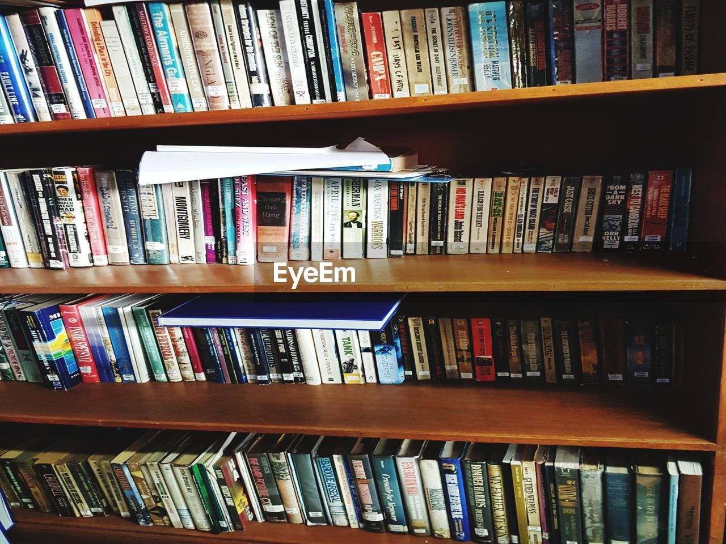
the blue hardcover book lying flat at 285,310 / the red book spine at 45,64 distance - 0.7 m
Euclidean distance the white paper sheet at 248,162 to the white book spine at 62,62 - 0.4 m
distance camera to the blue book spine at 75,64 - 1.4 m
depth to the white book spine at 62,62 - 1.4 m
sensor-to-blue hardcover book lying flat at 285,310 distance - 1.5 m
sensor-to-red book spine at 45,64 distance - 1.4 m
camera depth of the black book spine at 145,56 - 1.4 m
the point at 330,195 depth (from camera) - 1.4 m
